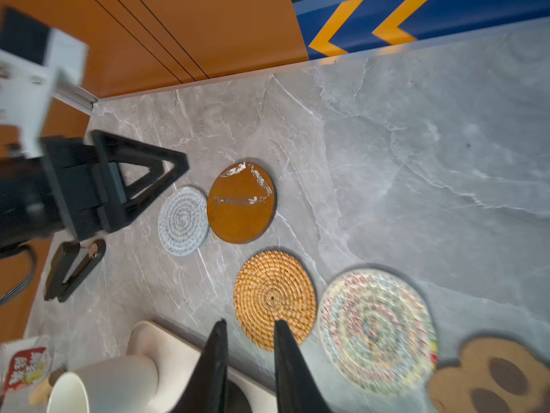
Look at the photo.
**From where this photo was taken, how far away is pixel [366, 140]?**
About 284 mm.

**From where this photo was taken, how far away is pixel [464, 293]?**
About 226 mm.

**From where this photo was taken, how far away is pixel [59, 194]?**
About 132 mm.

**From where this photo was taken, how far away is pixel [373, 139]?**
About 281 mm.

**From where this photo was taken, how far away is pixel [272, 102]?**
About 347 mm.

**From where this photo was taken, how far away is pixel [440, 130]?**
About 258 mm.

